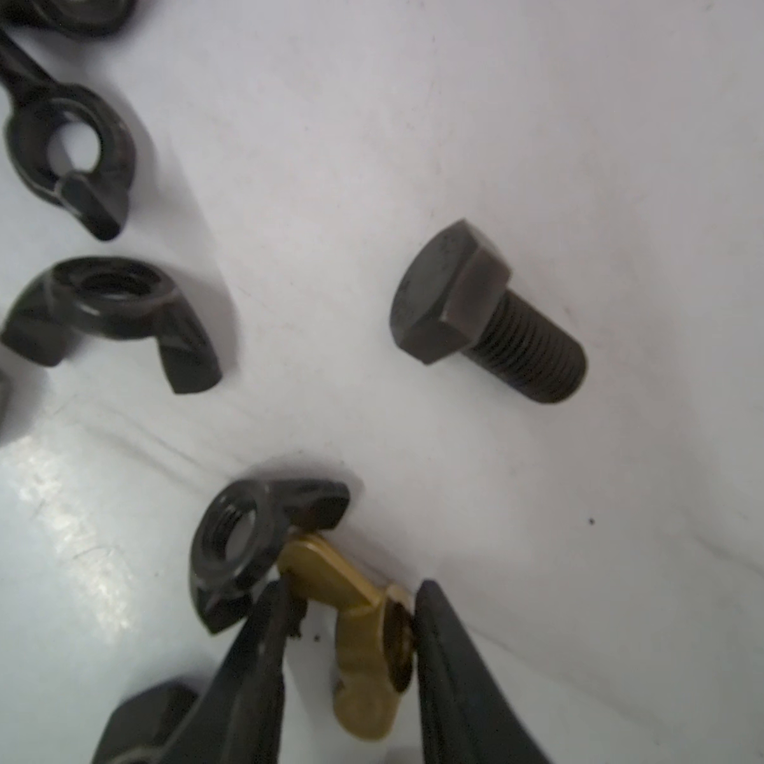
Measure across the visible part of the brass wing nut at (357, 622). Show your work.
Actual size ≈ 3.9 cm
Endpoints: (326, 540), (394, 719)
Size in pixels = √((394 - 326)² + (719 - 540)²) = 191 px
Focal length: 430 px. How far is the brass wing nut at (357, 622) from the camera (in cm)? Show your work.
Depth = focal length × actual size / size in pixels = 430 × 3.9 / 191 = 8.8 cm
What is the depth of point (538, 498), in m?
0.107
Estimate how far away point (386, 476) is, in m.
0.099
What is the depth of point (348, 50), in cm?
9.0
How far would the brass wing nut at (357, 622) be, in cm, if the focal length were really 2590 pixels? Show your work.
Depth = focal length × actual size / size in pixels = 2590 × 3.9 / 191 = 52.9 cm
